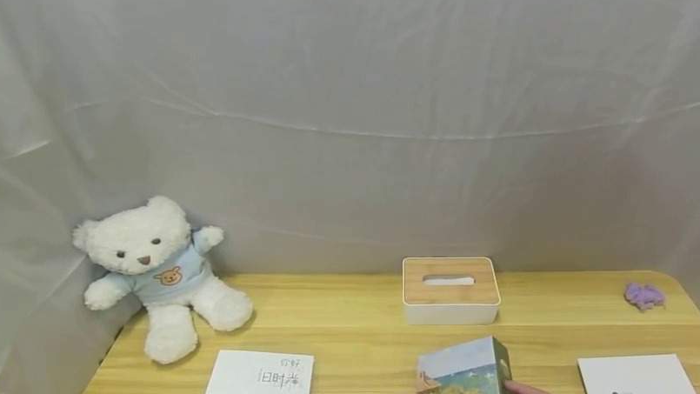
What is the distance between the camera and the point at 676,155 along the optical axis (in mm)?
540

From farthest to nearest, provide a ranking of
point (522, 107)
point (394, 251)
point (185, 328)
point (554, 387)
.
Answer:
point (394, 251), point (185, 328), point (554, 387), point (522, 107)

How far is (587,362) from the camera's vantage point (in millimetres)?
590

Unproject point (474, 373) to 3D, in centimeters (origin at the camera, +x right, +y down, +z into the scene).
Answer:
(17.3, 27.2, 54.6)

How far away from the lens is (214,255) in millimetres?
820

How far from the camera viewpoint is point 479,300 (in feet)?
2.183

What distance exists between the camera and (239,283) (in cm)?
82.8

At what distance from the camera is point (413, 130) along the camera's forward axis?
1.834 feet

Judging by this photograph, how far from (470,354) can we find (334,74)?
0.462 metres

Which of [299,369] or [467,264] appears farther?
[467,264]

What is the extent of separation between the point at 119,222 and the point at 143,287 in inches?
4.83

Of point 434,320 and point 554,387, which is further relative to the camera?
point 434,320

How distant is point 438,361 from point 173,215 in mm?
493

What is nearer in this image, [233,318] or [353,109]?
[353,109]

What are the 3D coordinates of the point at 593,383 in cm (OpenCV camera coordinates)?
(36.1, 30.5, 55.8)

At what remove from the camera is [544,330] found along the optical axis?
0.663 meters

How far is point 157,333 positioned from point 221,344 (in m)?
0.101

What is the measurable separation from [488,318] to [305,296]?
1.114 feet

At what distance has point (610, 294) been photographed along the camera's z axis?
708 millimetres

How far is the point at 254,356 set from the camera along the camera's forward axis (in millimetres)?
637

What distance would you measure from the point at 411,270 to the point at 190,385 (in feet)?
1.314

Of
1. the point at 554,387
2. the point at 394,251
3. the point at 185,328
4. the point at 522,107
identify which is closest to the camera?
the point at 522,107

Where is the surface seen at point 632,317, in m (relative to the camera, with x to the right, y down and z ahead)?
(0.500, 0.234, 0.663)
